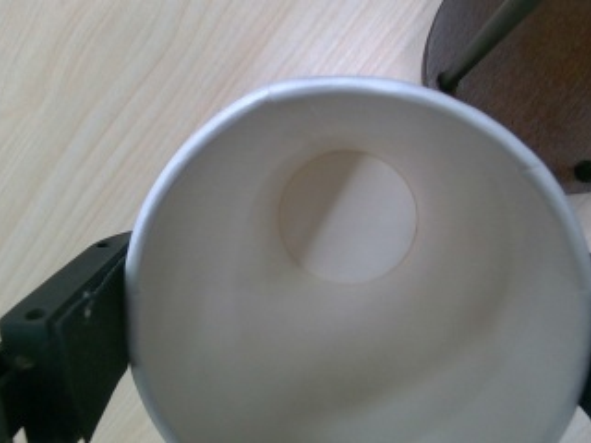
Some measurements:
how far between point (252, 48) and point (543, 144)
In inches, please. 5.2 in
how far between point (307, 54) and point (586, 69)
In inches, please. 4.4 in
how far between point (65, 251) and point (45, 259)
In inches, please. 0.5 in
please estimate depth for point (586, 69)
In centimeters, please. 15.7 cm
